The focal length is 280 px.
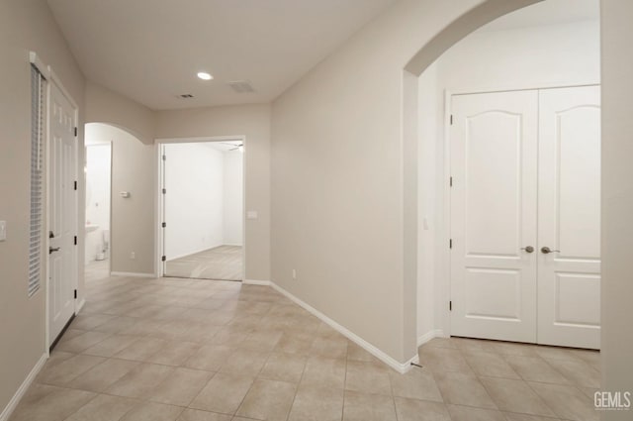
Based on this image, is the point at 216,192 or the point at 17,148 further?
the point at 216,192

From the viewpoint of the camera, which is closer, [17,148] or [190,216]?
[17,148]

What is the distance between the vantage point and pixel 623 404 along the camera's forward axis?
1.11m

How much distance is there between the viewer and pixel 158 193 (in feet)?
16.4

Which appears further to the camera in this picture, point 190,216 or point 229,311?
point 190,216

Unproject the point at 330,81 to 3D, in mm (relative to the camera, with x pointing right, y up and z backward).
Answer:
(161, 1440, -3105)

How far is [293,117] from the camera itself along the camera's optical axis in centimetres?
391

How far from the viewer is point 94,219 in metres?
6.97

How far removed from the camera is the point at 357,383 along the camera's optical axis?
2055mm

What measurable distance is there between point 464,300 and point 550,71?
2347 millimetres

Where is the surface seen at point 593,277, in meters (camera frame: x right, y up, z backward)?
(2.57, -0.62, -2.57)

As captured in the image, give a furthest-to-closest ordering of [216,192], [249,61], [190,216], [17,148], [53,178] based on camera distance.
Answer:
[216,192] → [190,216] → [249,61] → [53,178] → [17,148]

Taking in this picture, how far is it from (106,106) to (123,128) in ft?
1.31

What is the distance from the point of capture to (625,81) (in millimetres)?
1113

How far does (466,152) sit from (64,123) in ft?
13.6

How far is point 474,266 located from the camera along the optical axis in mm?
2795

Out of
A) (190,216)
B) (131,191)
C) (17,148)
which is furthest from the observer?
(190,216)

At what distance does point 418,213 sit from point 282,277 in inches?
94.6

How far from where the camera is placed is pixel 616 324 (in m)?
1.14

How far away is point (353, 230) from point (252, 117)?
9.86ft

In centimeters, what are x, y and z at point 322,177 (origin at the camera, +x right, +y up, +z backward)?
(7, 38, -323)

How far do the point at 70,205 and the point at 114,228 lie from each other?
2236 millimetres

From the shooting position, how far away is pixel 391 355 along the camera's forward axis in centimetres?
228
